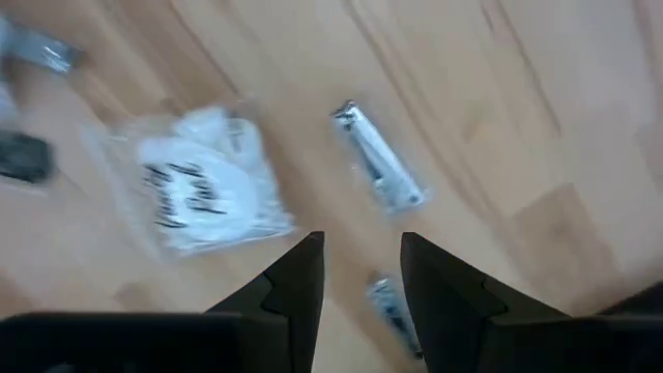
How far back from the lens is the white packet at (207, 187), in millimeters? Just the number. 189
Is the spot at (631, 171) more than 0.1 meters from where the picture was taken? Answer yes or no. Yes
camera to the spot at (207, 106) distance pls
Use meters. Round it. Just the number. 0.20
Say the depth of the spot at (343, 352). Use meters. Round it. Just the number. 0.26
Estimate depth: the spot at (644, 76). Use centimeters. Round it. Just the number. 20
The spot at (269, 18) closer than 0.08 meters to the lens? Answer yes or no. No
